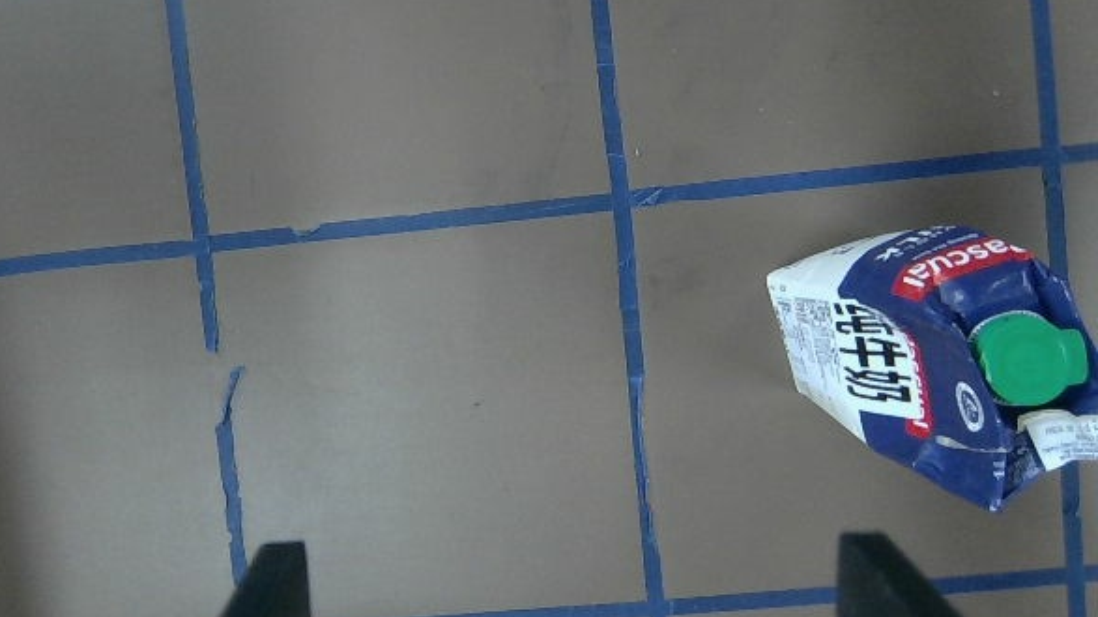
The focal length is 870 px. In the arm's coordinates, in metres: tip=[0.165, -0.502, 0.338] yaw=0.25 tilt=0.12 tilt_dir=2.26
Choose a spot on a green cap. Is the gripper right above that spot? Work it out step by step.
Green cap: pixel (1029, 356)
Going straight down, the gripper lands at: (561, 349)
Offset right in the picture ≈ 0.159 m
Offset up in the picture ≈ 0.017 m
Picture right, in the arm's axes = (cos(yaw), sin(yaw)) = (cos(0.25), sin(0.25)) = (0.969, 0.247)
Picture up, in the arm's axes = (-sin(yaw), cos(yaw)) = (-0.247, 0.969)
Move = offset right · picture right + offset up · picture up = 0.159 · (0.969, 0.247) + 0.017 · (-0.247, 0.969) = (0.150, 0.056) m
Goal = tip + move = (0.165, -0.502) + (0.150, 0.056) = (0.315, -0.446) m
Distance to move = √(0.150² + 0.056²) = 0.160 m
Lined up (within 0.02 m)? 0.160 ≥ 0.02, so no
